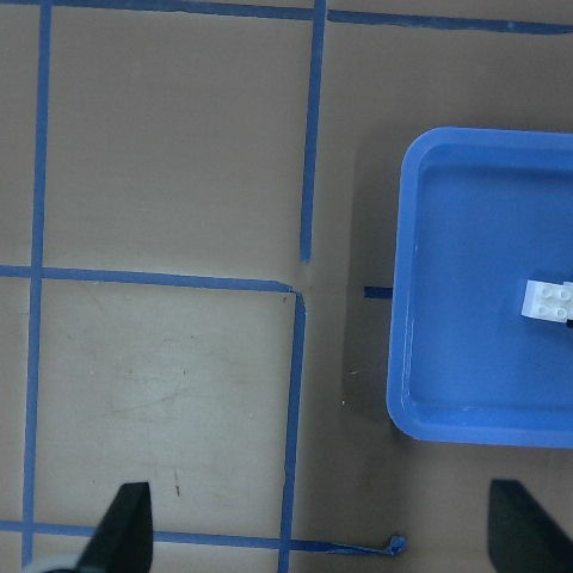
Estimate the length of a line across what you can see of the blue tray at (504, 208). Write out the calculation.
Real size ~ 26.4 cm
Opposite edges: (522, 444), (536, 132)
Apparent size = sqrt((536 - 522)**2 + (444 - 132)**2) = 312 px
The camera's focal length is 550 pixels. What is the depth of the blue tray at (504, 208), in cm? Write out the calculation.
Distance from the camera = focal length * real size / apparent size = 550 * 26.4 / 312 = 46.5 cm
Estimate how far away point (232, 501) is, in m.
0.52
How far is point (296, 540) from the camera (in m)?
0.52
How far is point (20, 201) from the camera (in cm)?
50.0
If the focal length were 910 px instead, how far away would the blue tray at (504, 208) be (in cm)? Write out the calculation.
Distance from the camera = focal length * real size / apparent size = 910 * 26.4 / 312 = 77.0 cm
